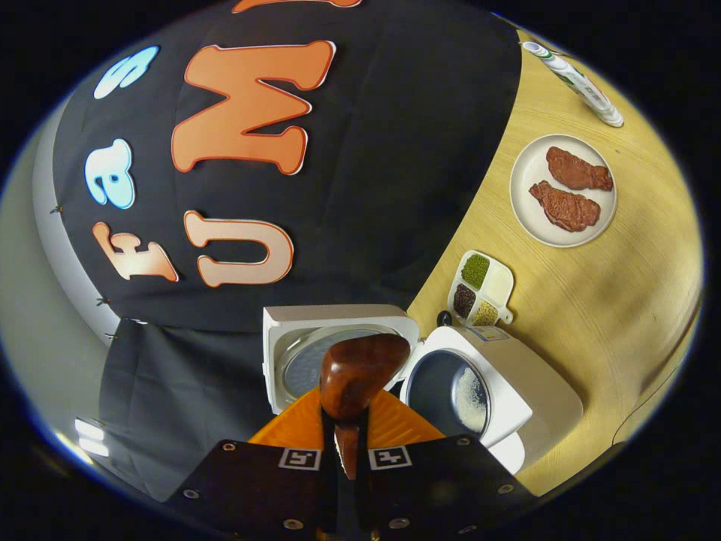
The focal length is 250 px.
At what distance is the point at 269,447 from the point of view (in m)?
0.059

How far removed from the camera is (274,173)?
1.418 ft

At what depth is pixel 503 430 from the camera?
171mm

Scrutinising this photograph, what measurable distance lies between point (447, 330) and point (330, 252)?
377mm

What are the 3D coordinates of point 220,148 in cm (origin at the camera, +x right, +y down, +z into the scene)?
(-26.8, -27.7, 36.1)

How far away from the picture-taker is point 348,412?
0.296 ft

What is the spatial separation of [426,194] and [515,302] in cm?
32.3

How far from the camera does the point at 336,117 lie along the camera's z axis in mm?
360

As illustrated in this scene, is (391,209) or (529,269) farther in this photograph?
(391,209)

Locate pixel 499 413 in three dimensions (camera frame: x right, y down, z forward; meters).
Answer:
(0.155, 0.171, 0.185)

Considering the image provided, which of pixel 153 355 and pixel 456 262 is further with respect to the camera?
pixel 153 355

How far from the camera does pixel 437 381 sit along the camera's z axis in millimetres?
345

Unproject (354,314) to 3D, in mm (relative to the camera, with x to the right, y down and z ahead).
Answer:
(-7, 55, 265)

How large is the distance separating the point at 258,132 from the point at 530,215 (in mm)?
502

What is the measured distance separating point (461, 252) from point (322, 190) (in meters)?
0.344

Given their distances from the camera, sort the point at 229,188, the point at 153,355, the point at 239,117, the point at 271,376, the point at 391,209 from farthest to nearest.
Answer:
the point at 153,355
the point at 391,209
the point at 229,188
the point at 239,117
the point at 271,376

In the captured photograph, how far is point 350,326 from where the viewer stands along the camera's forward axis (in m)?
0.265

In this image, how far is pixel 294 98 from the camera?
0.317 metres

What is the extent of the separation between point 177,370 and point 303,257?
0.725 m

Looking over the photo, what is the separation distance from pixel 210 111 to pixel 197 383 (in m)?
0.959

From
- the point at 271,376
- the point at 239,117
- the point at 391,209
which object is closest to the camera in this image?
the point at 271,376

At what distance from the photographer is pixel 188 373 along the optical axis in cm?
66.9

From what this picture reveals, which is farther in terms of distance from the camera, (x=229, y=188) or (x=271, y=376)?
(x=229, y=188)
